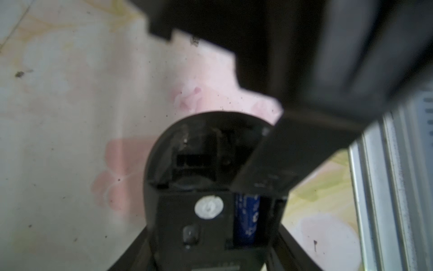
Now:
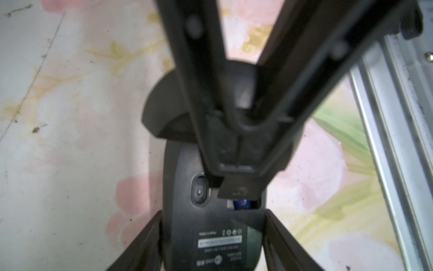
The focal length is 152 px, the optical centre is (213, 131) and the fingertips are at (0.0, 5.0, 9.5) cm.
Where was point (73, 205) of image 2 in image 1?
[57, 158]
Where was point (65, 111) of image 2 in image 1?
[54, 59]
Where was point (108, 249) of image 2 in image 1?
[92, 206]
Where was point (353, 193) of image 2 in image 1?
[327, 179]
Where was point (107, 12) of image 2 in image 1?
out of view
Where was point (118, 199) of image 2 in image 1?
[106, 158]
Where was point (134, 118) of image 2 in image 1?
[131, 79]
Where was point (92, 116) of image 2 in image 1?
[84, 70]
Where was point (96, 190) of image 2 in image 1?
[85, 147]
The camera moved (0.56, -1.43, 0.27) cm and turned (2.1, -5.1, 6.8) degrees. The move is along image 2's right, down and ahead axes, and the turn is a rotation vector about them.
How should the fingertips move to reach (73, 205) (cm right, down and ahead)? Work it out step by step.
Match in image 1: (57, 158)
Lens distortion: small, but non-square pixels can throw off triangulation
Depth by eye ≈ 9.6 cm
Right of the camera ≈ -8.8 cm
Down from the camera ≈ 4.4 cm
Offset = (right, down, depth) - fingertips = (-8.8, 4.4, 9.6) - (0.0, 5.0, 9.5) = (-8.8, -0.6, 0.1) cm
Between the fingers? no
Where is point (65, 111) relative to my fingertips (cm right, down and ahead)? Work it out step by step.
Match in image 1: (54, 59)
Lens distortion: small, but non-square pixels can throw off triangulation
Depth by eye ≈ 10.5 cm
Right of the camera = (x - centre x) · depth / focal length = (65 - 213) · 10.5 / 152 = -10.2 cm
Down from the camera = (y - centre y) · depth / focal length = (111 - 131) · 10.5 / 152 = -1.4 cm
Offset = (right, down, depth) - fingertips = (-10.2, -1.4, 10.5) - (0.0, 5.0, 9.5) = (-10.2, -6.4, 1.0) cm
Between the fingers? no
